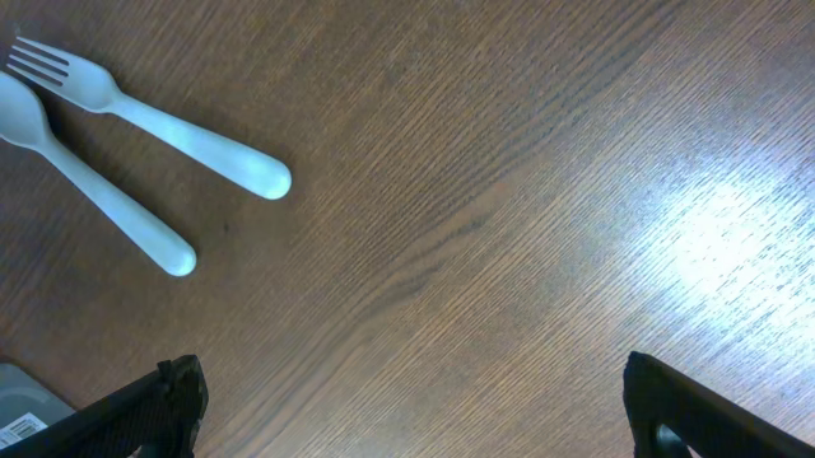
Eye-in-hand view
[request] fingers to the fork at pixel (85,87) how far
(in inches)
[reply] The gap between the jaw tips and the fork at pixel (85,87) is about 9.6 in.
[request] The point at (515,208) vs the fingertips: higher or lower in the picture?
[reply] The point at (515,208) is higher in the picture.
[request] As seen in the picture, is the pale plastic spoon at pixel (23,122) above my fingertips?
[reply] Yes.
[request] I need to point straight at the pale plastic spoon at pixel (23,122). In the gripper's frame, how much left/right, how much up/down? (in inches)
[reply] To line the gripper up with the pale plastic spoon at pixel (23,122) in its own frame, it should move 8.4 in left and 1.2 in up.
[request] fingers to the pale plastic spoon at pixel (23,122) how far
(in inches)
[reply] The gap between the jaw tips and the pale plastic spoon at pixel (23,122) is about 10.5 in.
